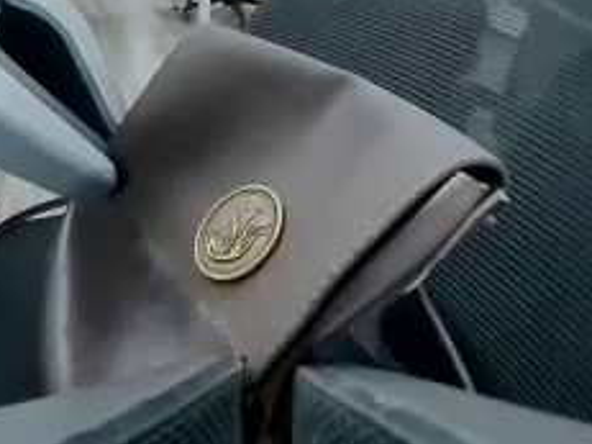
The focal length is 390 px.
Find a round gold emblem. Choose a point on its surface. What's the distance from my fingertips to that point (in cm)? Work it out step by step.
Where the fingertips would meet: pixel (245, 353), depth ≈ 10.7 cm
Round gold emblem: pixel (239, 232), depth ≈ 12.1 cm
Ahead = object depth - fingertip depth = 12.1 - 10.7 = 1.4 cm
Right of the fingertips ≈ -0.3 cm
Down from the fingertips ≈ -3.4 cm
Distance = √(ahead² + right² + down²) = √(1.4² + (-0.3)² + (-3.4)²) = 3.7 cm
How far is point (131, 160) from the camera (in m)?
0.152
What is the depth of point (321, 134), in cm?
12.1
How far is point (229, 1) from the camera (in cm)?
250.5
